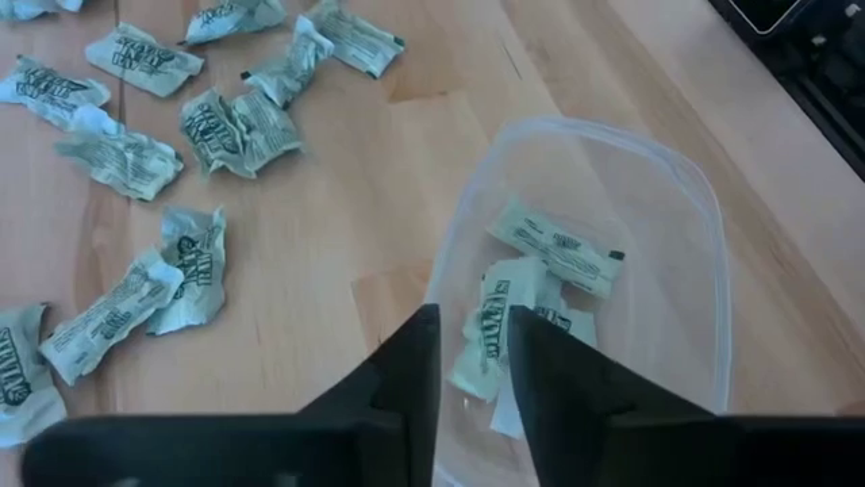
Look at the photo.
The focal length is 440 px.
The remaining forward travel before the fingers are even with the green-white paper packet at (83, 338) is 5 cm.
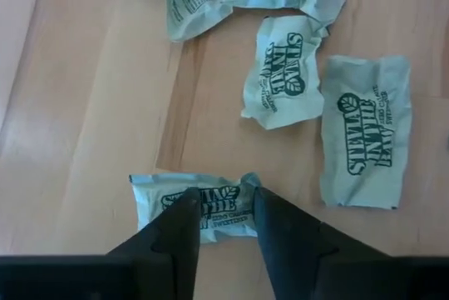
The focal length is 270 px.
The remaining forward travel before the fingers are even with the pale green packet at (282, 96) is 1 cm.
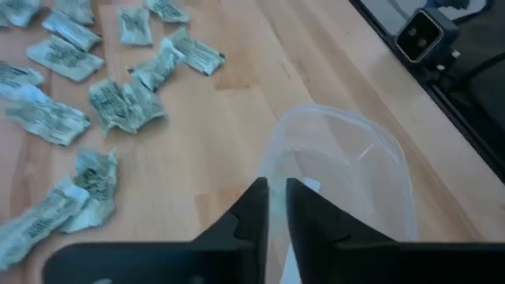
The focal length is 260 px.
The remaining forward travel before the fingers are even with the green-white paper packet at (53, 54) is 14 cm.
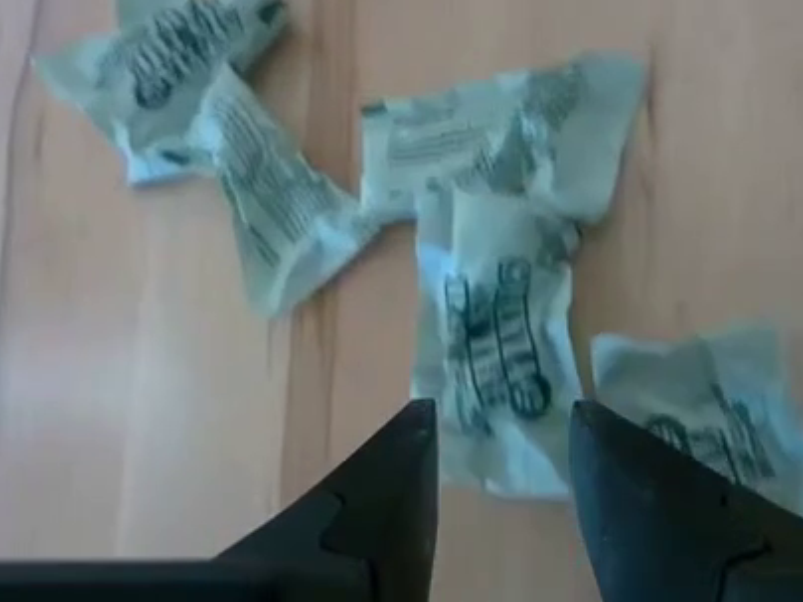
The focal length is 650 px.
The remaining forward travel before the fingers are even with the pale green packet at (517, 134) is 3 cm.
